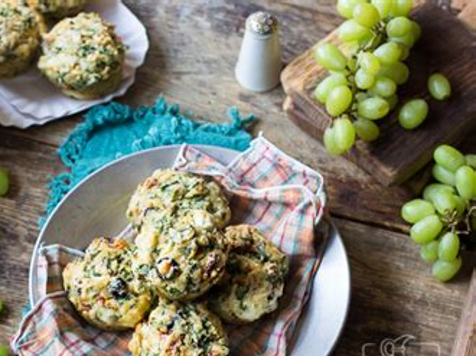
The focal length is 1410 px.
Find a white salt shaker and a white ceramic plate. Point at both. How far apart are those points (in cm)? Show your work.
White salt shaker: pixel (260, 54), depth ≈ 113.0 cm
White ceramic plate: pixel (108, 221), depth ≈ 108.9 cm
Gap in the image plane ≈ 18.1 cm
Depth gap = 113.0 − 108.9 = 4.1 cm
Distance = √(gap in the image plane² + depth gap²) = √(18.1² + 4.1²) = 18.6 cm
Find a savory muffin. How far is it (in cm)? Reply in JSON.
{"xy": [178, 198], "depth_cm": 102.3}
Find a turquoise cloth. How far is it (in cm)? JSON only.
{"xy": [163, 130], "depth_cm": 113.6}
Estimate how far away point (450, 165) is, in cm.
107.1
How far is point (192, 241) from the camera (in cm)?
97.9
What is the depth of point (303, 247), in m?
1.05
